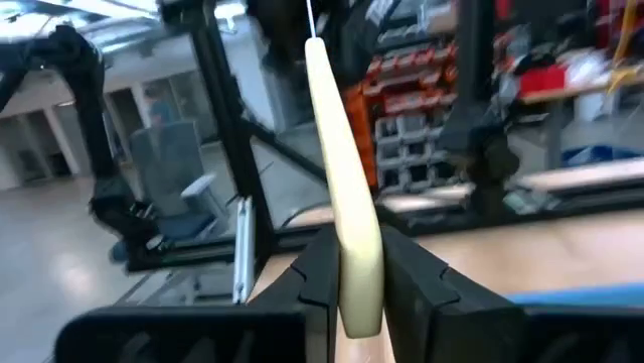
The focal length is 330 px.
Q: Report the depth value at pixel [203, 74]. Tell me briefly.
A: Pixel [203, 74] has a depth from the camera of 44.7 centimeters.
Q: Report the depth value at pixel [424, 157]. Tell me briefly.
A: Pixel [424, 157] has a depth from the camera of 206.0 centimeters.
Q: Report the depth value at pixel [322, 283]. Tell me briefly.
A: Pixel [322, 283] has a depth from the camera of 6.7 centimeters.
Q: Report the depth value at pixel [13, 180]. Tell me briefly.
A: Pixel [13, 180] has a depth from the camera of 438.8 centimeters.
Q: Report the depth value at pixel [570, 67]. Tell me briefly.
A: Pixel [570, 67] has a depth from the camera of 175.5 centimeters.
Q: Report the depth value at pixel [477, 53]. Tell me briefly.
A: Pixel [477, 53] has a depth from the camera of 42.9 centimeters.
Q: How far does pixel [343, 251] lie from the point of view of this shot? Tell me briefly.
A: Along the camera's viewing axis, pixel [343, 251] is 9.3 centimeters out.
